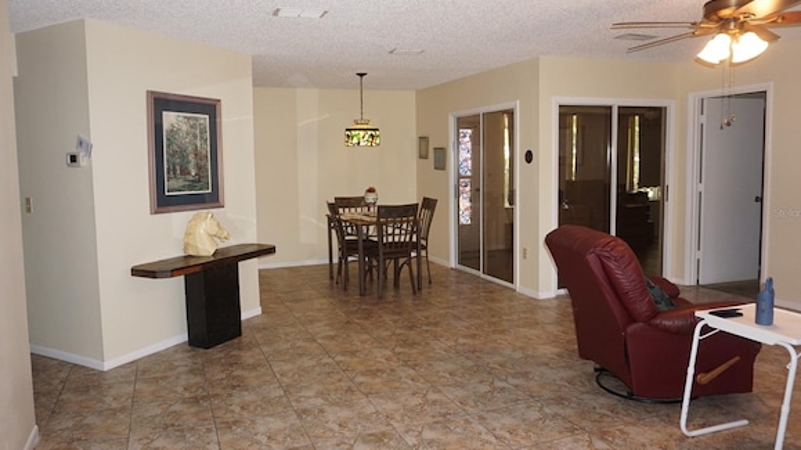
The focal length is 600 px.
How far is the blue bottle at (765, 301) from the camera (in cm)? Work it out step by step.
Endpoints: (767, 277), (765, 326)
True size ≈ 21.3 cm
Size in the image = √((767 - 765)² + (326 - 277)²) = 49 px
Distance from the camera = focal length × true size / size in the image = 600 × 21.3 / 49 = 260.8 cm
